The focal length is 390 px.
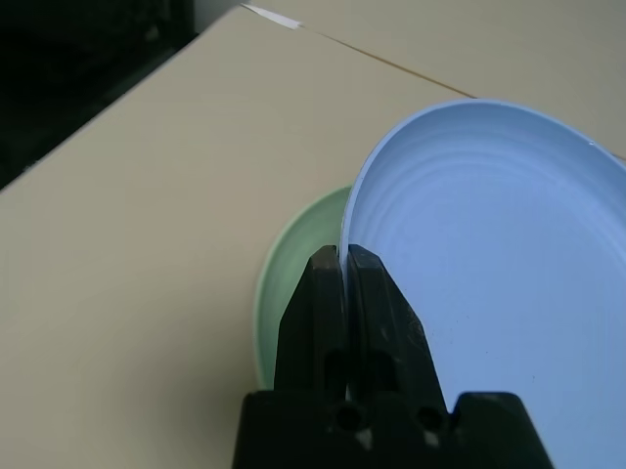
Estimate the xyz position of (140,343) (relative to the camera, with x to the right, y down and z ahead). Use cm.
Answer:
(-8.1, 5.1, 17.6)

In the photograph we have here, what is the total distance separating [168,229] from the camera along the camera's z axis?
0.215 metres

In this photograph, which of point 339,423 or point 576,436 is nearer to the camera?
point 339,423

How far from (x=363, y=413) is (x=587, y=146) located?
0.583 feet

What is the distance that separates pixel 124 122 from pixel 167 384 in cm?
17.9

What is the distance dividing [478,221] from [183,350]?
14.7 centimetres

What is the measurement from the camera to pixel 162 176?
0.775 feet

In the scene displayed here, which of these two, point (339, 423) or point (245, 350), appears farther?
point (245, 350)

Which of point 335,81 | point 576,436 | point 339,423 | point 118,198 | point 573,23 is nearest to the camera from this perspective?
point 339,423

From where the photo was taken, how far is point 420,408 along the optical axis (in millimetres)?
63

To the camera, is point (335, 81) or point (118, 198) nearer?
point (118, 198)

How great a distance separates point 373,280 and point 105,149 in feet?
0.708

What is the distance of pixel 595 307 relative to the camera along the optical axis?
16.9cm

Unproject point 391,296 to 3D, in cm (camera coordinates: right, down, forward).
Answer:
(1.9, 1.5, 9.3)

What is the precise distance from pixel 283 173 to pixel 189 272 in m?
0.093

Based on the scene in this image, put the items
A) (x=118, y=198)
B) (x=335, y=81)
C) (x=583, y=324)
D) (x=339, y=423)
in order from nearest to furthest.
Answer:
(x=339, y=423)
(x=583, y=324)
(x=118, y=198)
(x=335, y=81)

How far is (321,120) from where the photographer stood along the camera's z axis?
0.297 m

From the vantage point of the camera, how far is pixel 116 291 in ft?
0.618

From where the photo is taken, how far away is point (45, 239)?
198 mm

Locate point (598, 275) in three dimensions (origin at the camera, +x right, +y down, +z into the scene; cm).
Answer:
(12.9, 2.0, 17.4)

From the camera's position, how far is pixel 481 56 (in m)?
0.414

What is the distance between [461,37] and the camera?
43.1 cm

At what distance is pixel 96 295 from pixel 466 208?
179 millimetres
